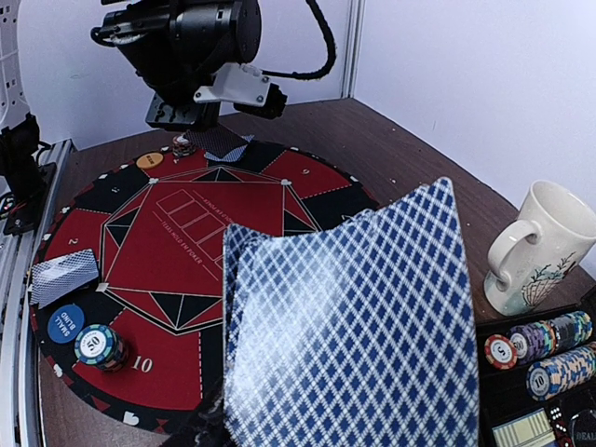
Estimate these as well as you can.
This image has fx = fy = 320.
Could you work out the distance between the spot at (379, 337) and the spot at (248, 324) in centimetres?
=> 3.6
Estimate the distance between the camera and the spot at (248, 324). [centimetres]
=> 8.1
If you measured from the camera, would the spot at (275, 13) or the spot at (379, 337) be closer?
=> spot at (379, 337)
